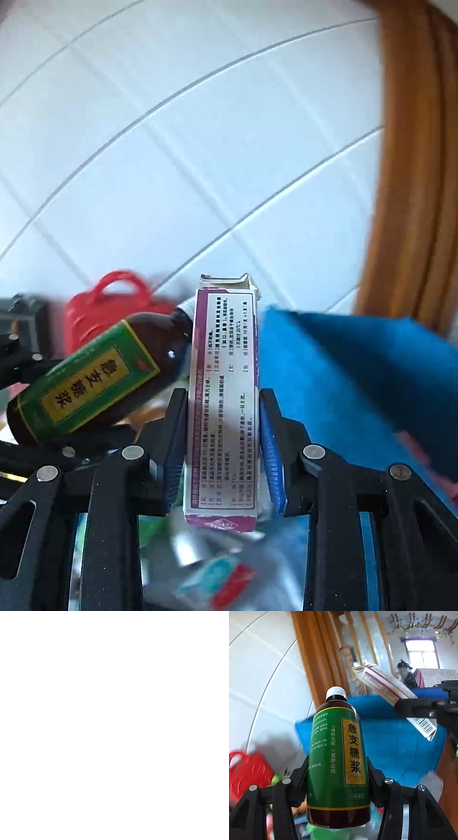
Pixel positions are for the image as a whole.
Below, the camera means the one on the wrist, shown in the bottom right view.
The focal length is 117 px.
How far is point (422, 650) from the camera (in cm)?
253.1
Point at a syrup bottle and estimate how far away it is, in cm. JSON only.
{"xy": [338, 761], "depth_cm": 8.0}
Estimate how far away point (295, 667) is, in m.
0.814
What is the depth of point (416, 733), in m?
0.253
